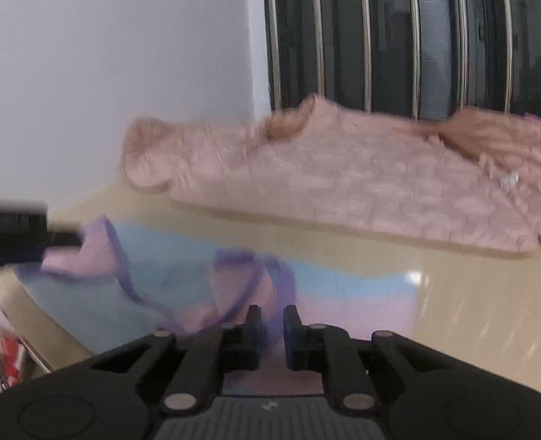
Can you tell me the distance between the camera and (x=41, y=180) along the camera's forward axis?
394 millimetres

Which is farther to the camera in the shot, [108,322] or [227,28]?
[227,28]

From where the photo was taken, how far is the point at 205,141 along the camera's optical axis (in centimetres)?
68.7

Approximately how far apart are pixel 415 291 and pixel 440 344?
0.056 m

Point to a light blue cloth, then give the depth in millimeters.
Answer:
(174, 268), 268 millimeters

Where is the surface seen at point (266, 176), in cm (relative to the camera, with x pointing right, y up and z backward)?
(-0.7, 6.5, -44.7)

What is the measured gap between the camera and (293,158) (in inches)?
21.06

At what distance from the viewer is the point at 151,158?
0.580 metres

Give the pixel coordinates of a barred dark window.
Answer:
(435, 26)

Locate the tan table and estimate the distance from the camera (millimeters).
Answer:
(476,304), 197 millimeters

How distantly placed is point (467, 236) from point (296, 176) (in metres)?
0.256

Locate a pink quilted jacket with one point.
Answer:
(353, 178)

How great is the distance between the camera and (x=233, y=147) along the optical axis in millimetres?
540

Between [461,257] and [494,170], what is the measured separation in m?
0.315

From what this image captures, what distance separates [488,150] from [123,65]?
2.520ft

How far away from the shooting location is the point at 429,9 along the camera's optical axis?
1.918 ft

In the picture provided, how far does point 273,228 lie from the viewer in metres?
0.327

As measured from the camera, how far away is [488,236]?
0.272m

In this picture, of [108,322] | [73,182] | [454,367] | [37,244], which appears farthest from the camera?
[73,182]

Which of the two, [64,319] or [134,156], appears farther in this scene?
[134,156]

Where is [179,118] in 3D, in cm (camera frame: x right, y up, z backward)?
(-22.0, 24.8, -68.4)
